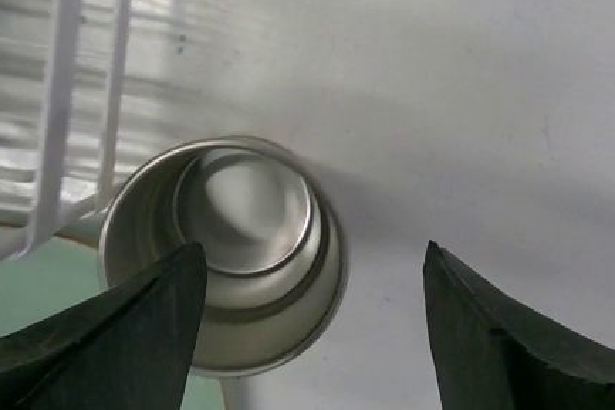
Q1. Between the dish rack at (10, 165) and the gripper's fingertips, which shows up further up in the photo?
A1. The dish rack at (10, 165).

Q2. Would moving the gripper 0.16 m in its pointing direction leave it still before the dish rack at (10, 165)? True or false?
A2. False.

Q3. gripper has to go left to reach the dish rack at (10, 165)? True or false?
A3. True.

